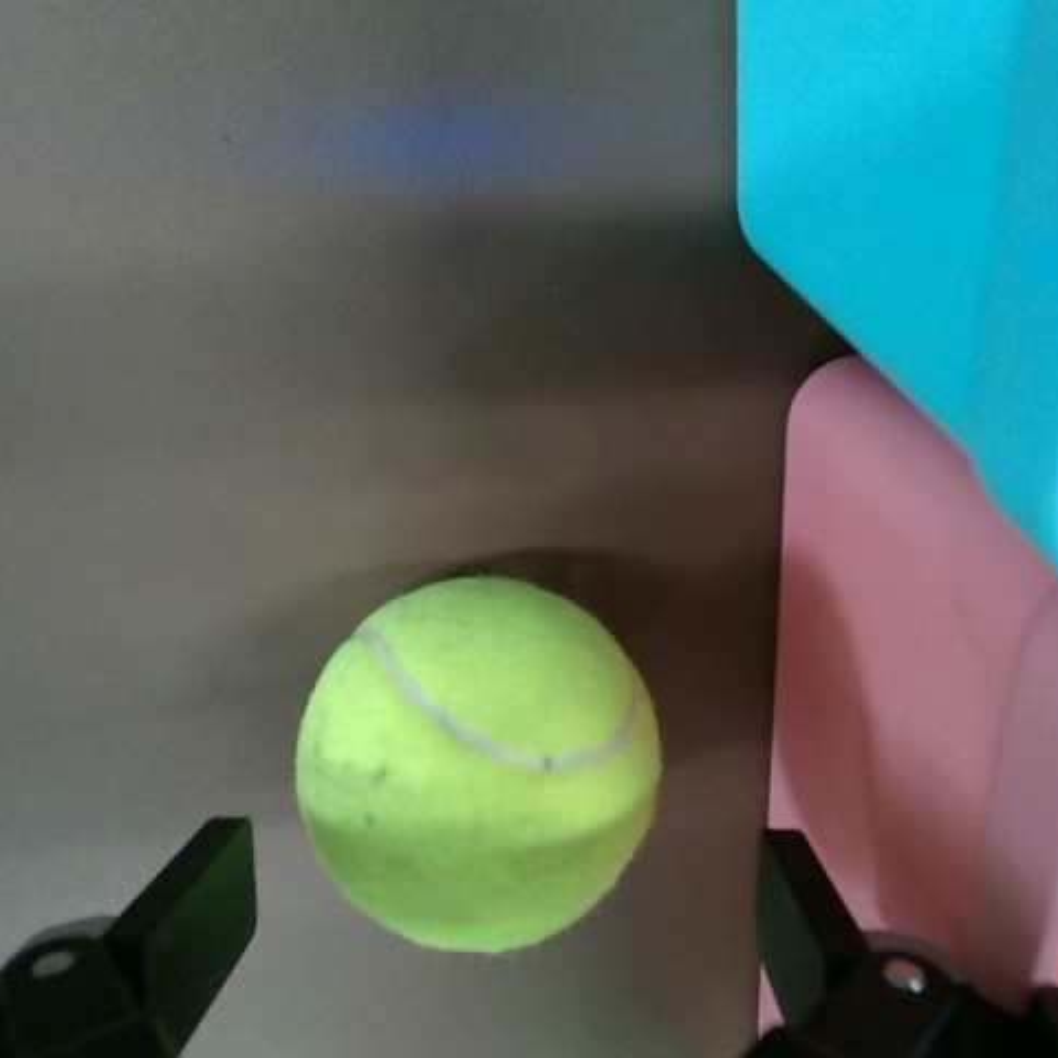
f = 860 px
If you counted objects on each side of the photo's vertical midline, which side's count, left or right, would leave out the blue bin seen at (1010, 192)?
left
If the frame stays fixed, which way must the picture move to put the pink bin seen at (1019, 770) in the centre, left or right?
left
